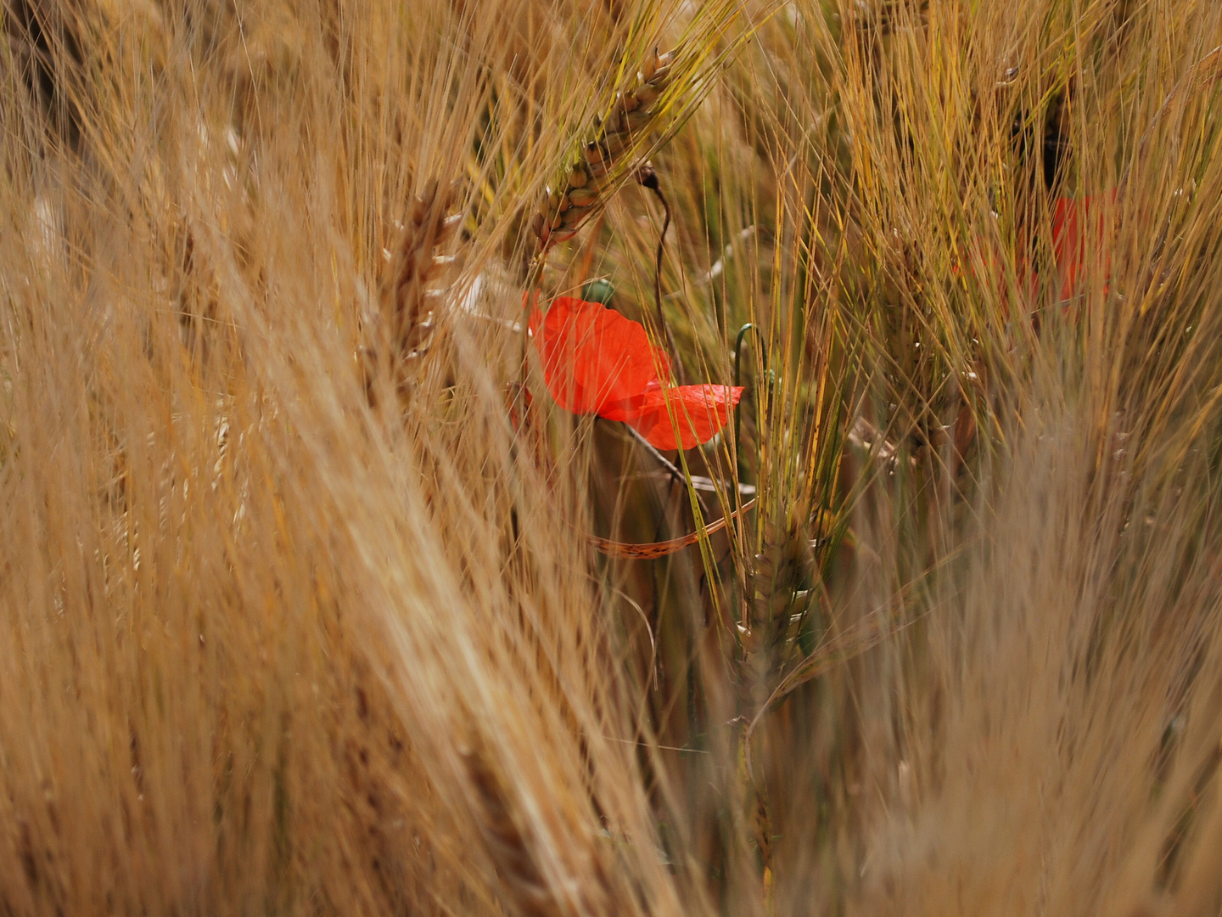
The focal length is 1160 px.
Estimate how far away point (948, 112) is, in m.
0.34
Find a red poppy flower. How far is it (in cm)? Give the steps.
Location: (624, 377)
Endpoints: (530, 321), (716, 430)
Apparent size = √((716 - 530)² + (430 - 321)²) = 216 px
Real size ≈ 6.0 cm
Depth = focal length × real size / apparent size = 1160 × 6.0 / 216 = 32.2 cm
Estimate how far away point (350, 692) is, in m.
0.26
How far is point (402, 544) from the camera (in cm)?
22.8
